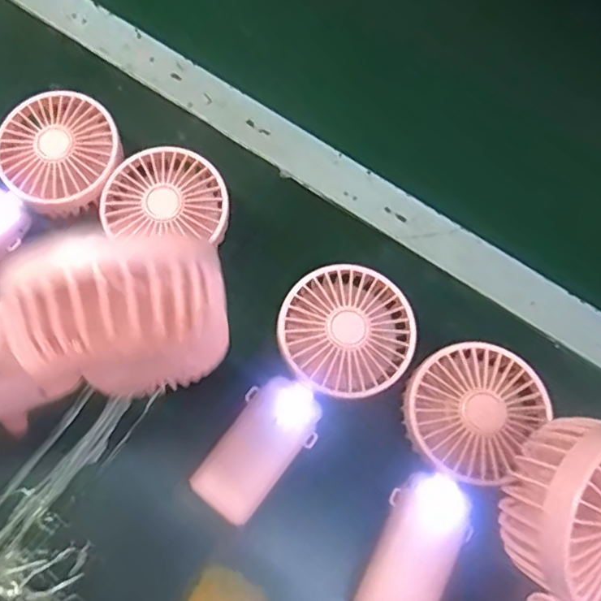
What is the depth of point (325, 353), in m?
0.37
